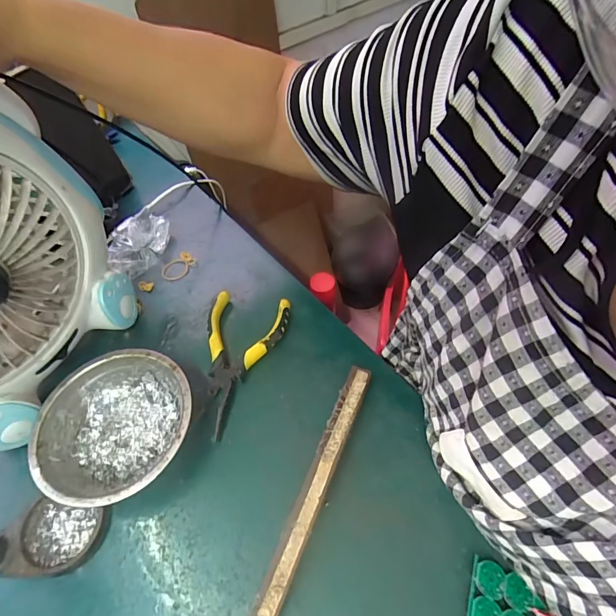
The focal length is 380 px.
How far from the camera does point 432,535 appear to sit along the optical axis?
28.6cm

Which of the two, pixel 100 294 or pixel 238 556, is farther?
pixel 100 294

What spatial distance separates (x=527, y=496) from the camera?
0.209m

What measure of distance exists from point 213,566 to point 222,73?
378 mm

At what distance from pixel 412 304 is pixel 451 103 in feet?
0.420

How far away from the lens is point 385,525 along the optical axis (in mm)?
294

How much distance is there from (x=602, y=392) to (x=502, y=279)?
0.079 metres

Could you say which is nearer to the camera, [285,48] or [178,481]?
[178,481]

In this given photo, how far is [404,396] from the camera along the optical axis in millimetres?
352

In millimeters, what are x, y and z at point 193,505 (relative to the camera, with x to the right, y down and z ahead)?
(-94, 161, 310)

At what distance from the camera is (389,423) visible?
13.25 inches

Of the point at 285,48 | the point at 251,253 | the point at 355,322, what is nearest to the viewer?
the point at 251,253

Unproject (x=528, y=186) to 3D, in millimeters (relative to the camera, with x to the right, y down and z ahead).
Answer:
(110, -60, 188)

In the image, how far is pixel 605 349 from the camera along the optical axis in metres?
0.197

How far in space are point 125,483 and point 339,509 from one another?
17.7 cm

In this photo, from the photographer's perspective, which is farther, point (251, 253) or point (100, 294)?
point (251, 253)

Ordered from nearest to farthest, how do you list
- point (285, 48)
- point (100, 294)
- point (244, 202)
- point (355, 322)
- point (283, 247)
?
point (100, 294), point (285, 48), point (244, 202), point (283, 247), point (355, 322)

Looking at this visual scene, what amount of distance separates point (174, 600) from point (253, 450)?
0.377 ft

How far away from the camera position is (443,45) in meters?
0.198

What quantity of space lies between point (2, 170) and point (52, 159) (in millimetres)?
45

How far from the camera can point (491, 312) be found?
0.213 meters

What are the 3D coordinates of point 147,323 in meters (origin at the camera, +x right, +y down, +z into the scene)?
(-0.177, 0.017, 0.417)

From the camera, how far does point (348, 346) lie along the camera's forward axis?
38.1 centimetres
